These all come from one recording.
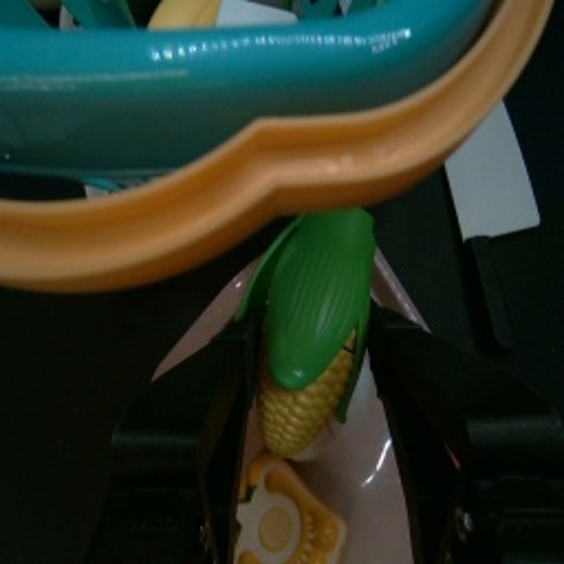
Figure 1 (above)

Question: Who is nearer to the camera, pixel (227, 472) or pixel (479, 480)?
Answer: pixel (479, 480)

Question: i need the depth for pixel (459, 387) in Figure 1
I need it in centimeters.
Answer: 8.2 cm

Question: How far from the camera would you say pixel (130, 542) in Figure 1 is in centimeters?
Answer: 6.7 cm

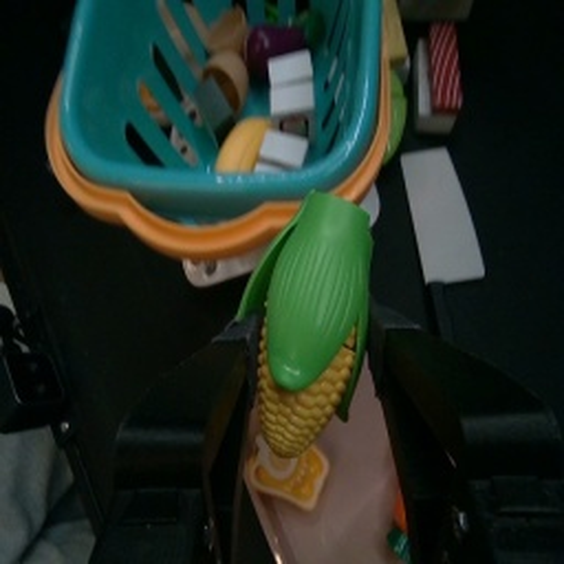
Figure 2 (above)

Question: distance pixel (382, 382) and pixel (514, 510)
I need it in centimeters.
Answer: 5.6 cm

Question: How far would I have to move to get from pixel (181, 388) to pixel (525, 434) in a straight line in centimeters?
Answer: 7.8 cm

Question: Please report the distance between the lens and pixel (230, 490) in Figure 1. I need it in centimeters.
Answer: 10.5 cm

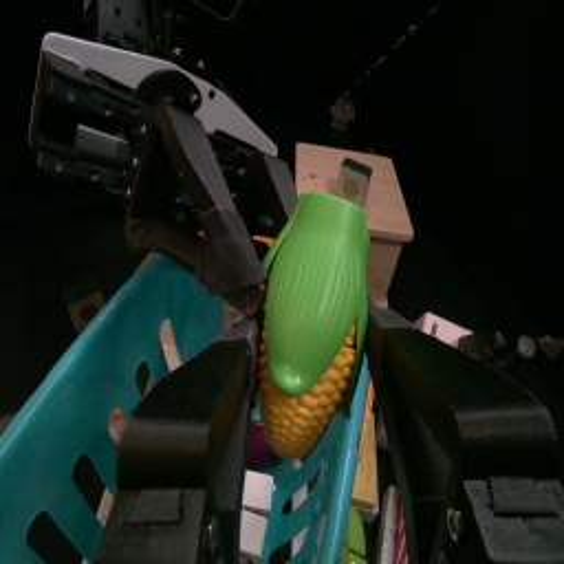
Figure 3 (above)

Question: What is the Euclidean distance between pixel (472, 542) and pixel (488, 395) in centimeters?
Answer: 2.3 cm

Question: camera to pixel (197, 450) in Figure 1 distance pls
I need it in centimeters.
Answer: 7.3 cm

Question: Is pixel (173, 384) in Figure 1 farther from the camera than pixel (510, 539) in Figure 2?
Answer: yes

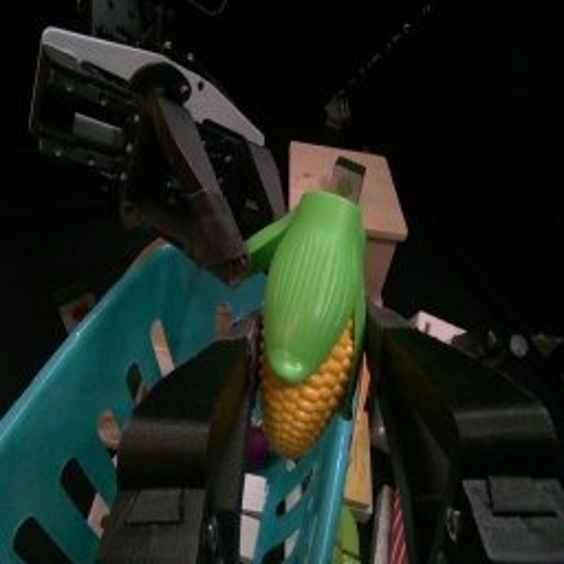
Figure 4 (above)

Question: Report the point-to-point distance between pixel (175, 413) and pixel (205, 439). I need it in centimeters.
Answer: 1.1 cm

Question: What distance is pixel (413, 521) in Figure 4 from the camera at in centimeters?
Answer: 10.0 cm

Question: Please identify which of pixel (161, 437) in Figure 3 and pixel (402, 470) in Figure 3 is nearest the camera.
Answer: pixel (161, 437) in Figure 3

